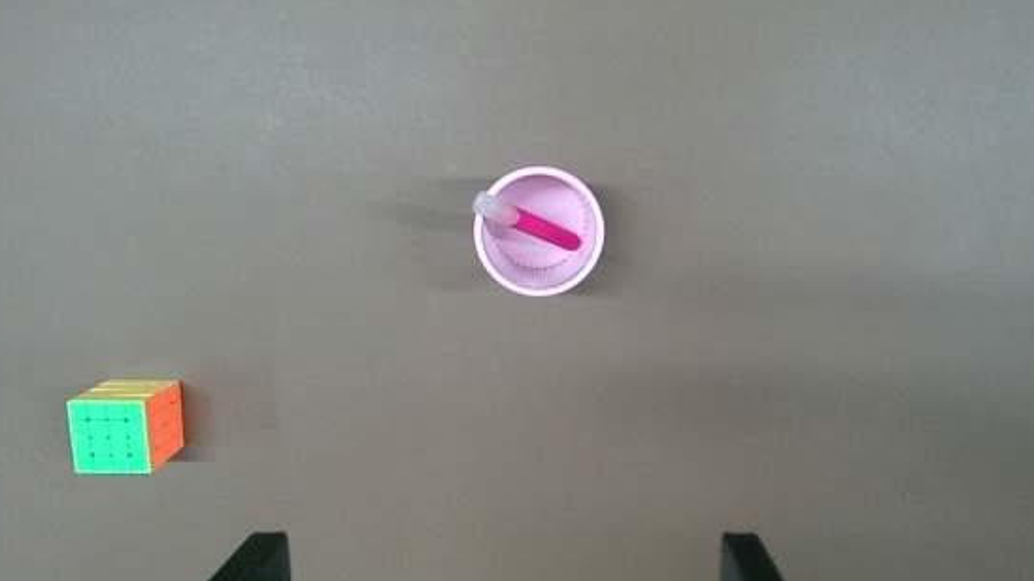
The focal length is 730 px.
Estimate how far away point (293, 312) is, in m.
0.61
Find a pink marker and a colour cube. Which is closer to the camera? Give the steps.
Pink marker: pixel (485, 206), depth ≈ 49.4 cm
Colour cube: pixel (125, 423), depth ≈ 56.0 cm
Compare the depths: 49.4 < 56.0
Closer: pink marker
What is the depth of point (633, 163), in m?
0.59
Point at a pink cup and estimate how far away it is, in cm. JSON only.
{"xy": [553, 200], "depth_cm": 59.2}
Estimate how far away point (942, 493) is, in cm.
65.7
